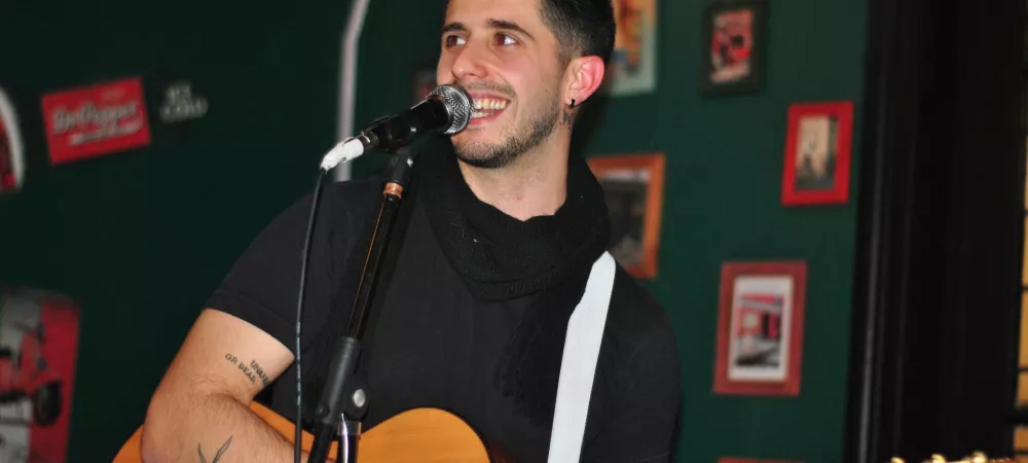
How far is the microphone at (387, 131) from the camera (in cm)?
289.2
